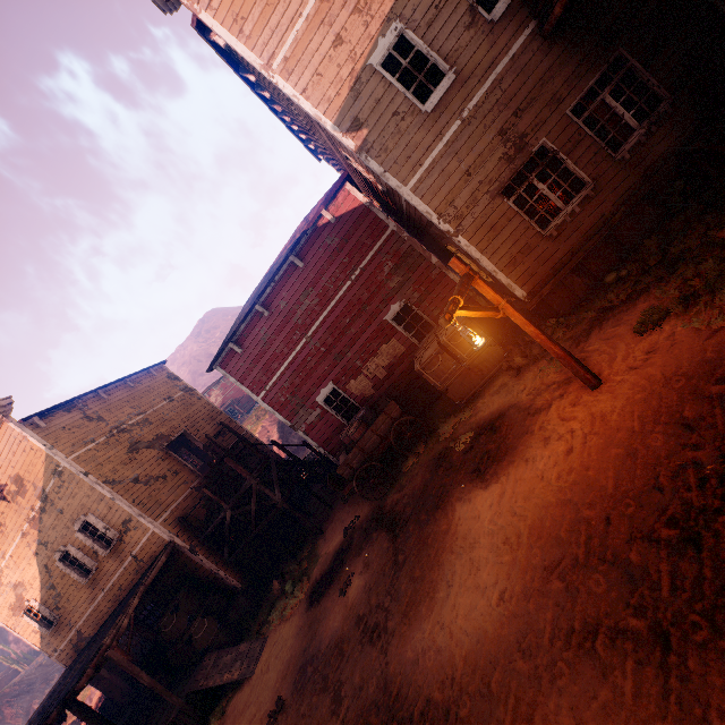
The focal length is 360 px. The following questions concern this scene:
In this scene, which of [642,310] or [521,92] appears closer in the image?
[642,310]

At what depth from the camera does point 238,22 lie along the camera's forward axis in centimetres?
804

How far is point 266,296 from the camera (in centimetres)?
1264

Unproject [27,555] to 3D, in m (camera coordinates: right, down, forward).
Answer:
(-13.69, 7.90, 14.82)

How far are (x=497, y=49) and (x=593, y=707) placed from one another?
10650 millimetres

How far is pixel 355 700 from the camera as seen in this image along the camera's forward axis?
6051 mm

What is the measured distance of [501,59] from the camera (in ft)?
25.0

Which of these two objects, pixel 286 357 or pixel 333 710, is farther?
pixel 286 357

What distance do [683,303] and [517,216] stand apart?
3.80 meters

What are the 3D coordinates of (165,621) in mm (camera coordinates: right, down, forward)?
(-6519, 8585, 12023)

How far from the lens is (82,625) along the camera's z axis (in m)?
15.6

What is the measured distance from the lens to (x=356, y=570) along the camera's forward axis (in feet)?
30.2

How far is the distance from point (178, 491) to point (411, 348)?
37.8 feet

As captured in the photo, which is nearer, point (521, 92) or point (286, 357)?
point (521, 92)

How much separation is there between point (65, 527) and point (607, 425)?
60.4 feet

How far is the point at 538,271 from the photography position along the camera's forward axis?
8656 millimetres

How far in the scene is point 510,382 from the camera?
917 cm

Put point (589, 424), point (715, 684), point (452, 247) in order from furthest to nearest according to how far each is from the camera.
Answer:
point (452, 247) > point (589, 424) > point (715, 684)

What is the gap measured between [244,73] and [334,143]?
11.5 feet

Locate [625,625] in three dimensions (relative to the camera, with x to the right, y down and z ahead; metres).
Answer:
(2.61, 2.61, 3.59)

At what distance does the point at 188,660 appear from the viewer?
12.1 m

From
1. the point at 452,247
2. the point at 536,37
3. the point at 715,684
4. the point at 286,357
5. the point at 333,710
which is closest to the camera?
the point at 715,684

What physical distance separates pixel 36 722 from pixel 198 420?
11.5 metres
